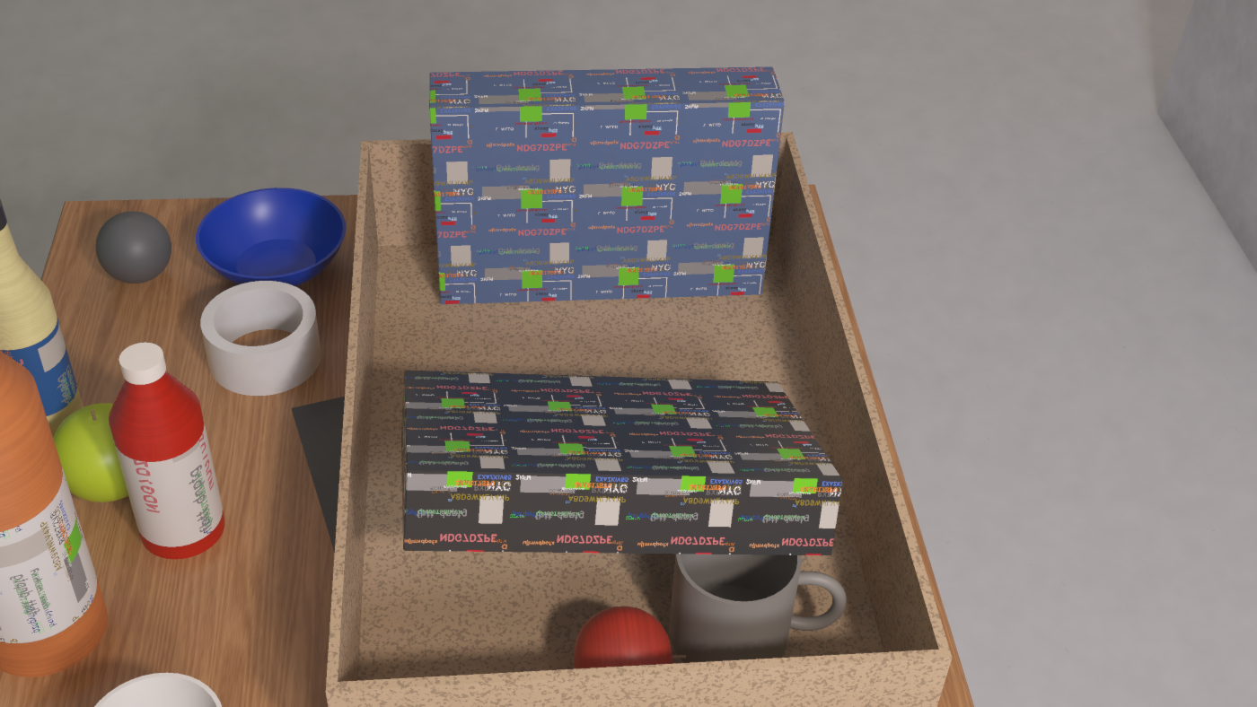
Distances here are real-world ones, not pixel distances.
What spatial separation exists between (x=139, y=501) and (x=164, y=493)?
0.03 metres

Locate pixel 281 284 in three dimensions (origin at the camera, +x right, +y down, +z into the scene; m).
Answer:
(-0.307, -0.061, 1.333)

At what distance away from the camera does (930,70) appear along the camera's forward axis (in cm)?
307.1

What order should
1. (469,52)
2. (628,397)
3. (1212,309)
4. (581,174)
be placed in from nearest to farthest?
(628,397), (581,174), (1212,309), (469,52)

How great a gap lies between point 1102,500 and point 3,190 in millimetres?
1919

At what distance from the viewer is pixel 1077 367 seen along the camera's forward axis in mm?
2422

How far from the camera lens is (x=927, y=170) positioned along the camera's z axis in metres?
2.81

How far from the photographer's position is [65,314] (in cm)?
136.5

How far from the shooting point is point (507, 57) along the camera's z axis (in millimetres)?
3043

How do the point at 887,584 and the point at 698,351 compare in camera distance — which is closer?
the point at 887,584

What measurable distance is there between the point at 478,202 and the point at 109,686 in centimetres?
50.3

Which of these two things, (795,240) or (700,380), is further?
(795,240)

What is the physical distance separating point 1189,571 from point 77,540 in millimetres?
1595

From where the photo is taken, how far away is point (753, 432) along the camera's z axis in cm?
108.5

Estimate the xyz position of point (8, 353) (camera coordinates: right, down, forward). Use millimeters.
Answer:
(-479, 0, 1163)

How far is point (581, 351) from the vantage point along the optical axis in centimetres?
135.1

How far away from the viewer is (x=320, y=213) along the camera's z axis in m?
1.44

